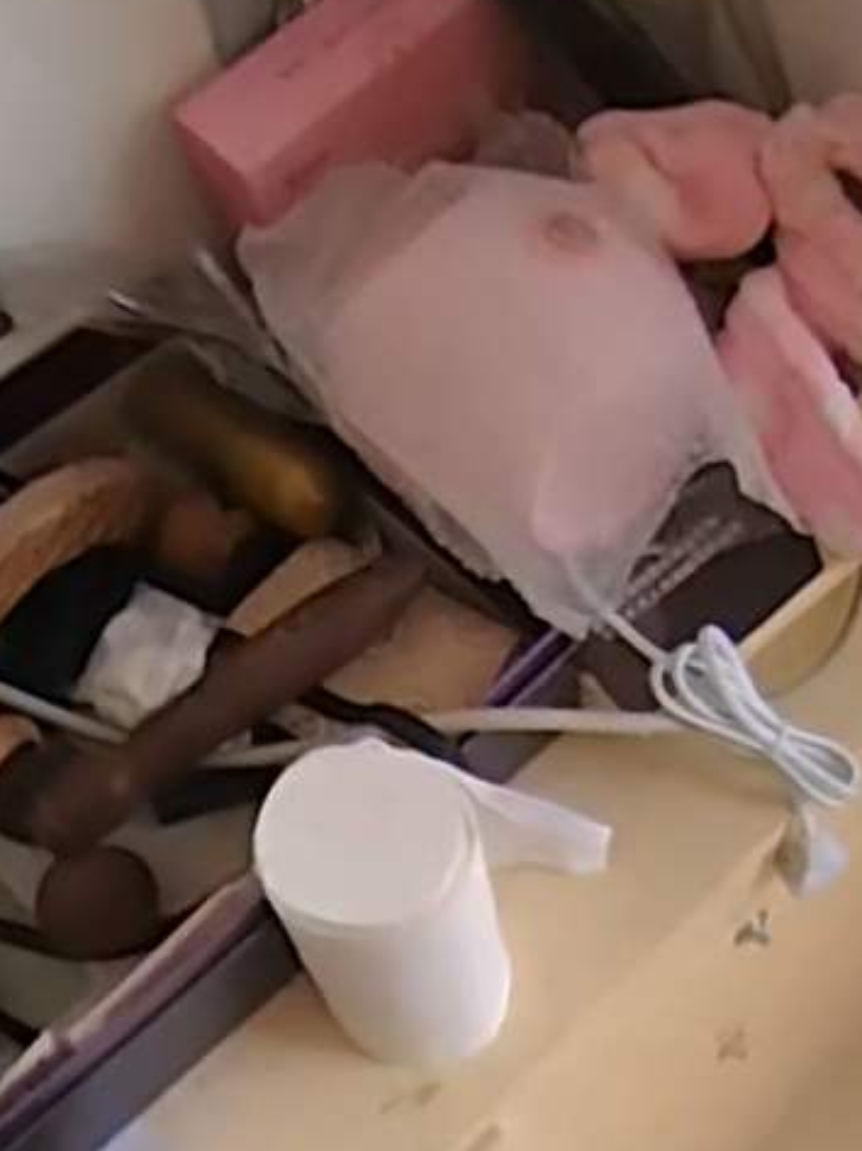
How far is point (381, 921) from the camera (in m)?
0.49
